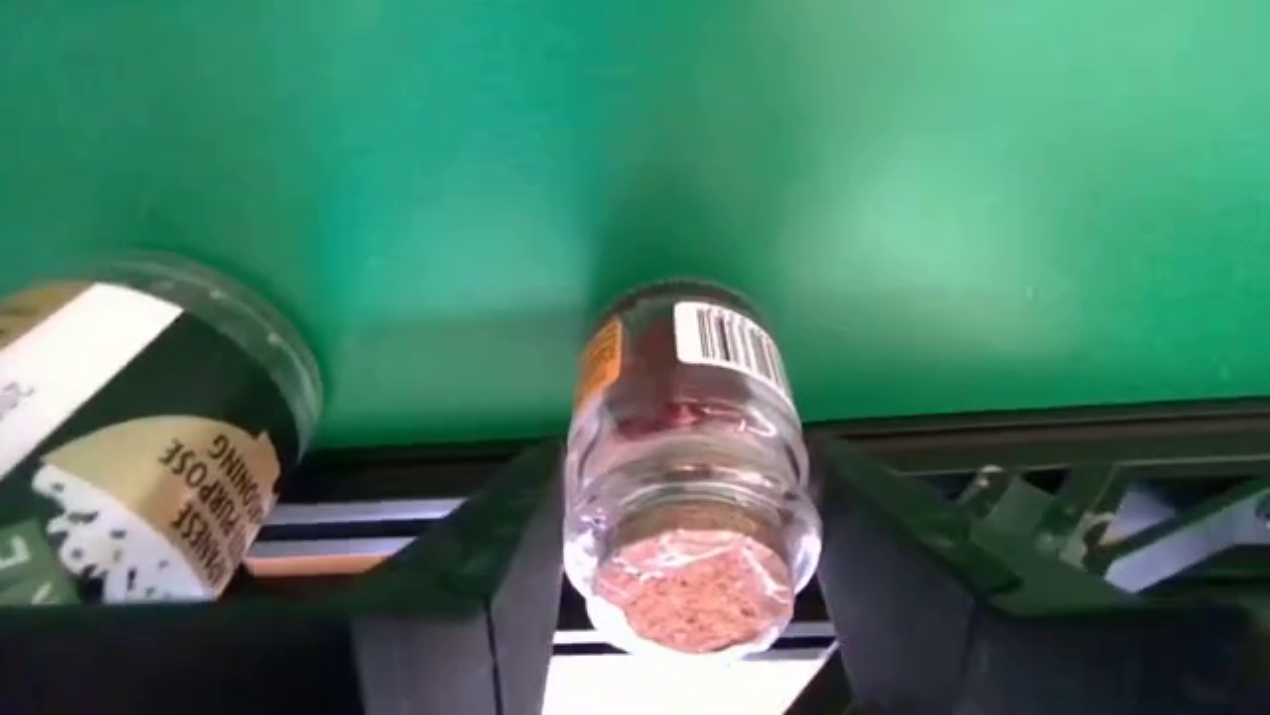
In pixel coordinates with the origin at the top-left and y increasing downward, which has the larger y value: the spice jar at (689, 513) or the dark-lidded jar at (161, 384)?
the spice jar
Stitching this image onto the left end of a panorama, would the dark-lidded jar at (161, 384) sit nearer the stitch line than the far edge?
no
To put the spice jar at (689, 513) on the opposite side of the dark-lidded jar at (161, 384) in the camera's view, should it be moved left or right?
left
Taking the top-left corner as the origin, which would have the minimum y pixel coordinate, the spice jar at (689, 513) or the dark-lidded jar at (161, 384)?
the dark-lidded jar
